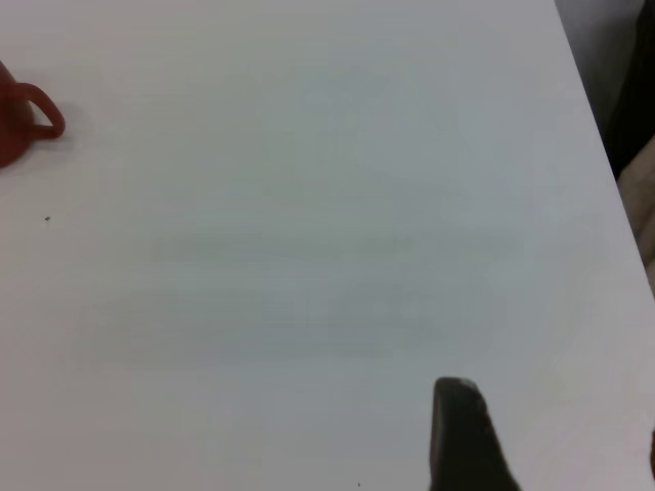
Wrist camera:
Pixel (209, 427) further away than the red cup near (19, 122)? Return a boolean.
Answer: False
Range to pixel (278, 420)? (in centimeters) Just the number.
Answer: 42.9
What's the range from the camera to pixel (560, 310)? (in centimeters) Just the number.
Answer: 46.8
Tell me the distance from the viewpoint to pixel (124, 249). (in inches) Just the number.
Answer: 19.8
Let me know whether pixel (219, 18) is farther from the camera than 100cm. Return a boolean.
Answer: False
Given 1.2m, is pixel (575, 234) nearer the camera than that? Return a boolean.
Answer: True
